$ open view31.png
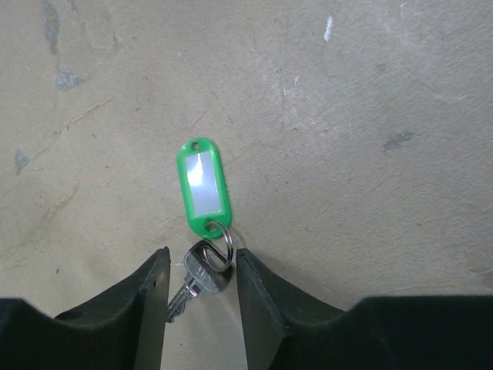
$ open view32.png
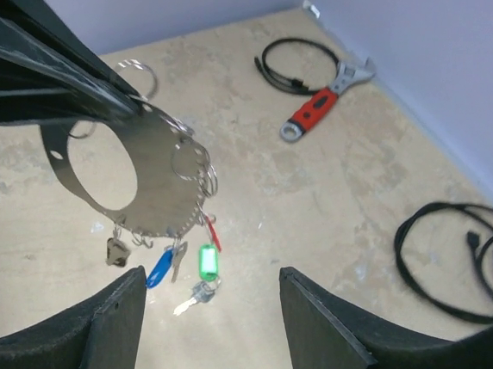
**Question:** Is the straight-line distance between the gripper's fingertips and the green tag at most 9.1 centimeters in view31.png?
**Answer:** Yes.

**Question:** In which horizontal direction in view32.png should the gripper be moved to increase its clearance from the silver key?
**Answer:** Right.

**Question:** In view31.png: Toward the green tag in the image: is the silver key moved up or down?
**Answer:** Up.

